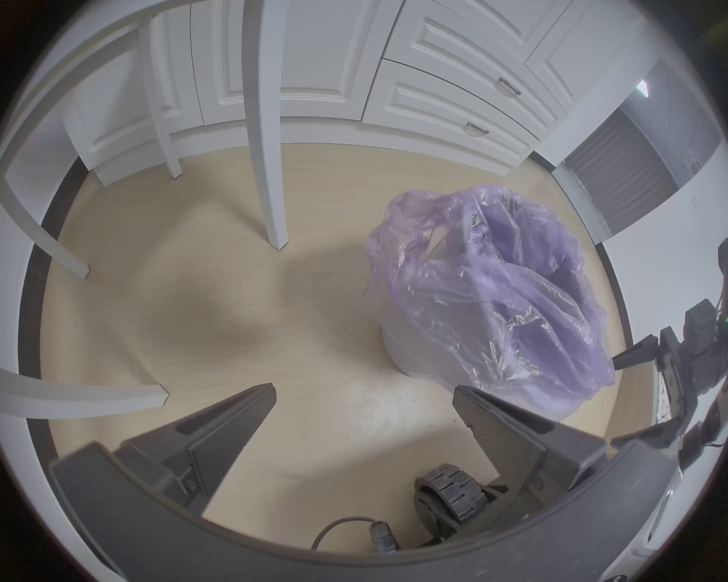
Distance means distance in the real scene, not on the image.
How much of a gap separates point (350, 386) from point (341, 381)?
1.7 cm

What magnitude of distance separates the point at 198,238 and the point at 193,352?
21.3cm

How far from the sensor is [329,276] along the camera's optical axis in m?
0.347

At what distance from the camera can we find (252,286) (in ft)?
0.991

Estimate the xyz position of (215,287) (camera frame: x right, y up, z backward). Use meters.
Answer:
(-0.251, 0.007, -0.283)

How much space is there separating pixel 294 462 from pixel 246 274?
0.312m

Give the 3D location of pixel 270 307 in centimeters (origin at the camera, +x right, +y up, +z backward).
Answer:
(-15.1, -2.6, -30.0)

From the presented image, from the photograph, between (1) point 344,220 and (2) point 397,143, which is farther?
(2) point 397,143

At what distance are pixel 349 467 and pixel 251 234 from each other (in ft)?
1.431

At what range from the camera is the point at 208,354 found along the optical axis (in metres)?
0.247

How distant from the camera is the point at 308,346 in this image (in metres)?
0.295

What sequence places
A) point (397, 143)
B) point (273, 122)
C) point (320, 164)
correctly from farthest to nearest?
point (397, 143) > point (320, 164) > point (273, 122)

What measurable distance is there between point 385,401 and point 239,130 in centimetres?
68.8

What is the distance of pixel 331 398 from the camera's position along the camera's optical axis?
0.908 ft

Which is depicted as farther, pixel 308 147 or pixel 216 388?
pixel 308 147

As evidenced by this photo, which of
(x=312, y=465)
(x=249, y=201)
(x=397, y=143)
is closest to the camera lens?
(x=312, y=465)

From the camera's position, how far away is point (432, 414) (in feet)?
1.005

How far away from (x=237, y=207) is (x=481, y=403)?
470mm

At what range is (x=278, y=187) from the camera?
0.222 meters

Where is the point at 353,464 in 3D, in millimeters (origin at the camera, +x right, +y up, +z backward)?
(-16, -271, -247)

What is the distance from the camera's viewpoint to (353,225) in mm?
402

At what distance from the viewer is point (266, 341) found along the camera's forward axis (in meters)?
0.280

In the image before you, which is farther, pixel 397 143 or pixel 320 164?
pixel 397 143
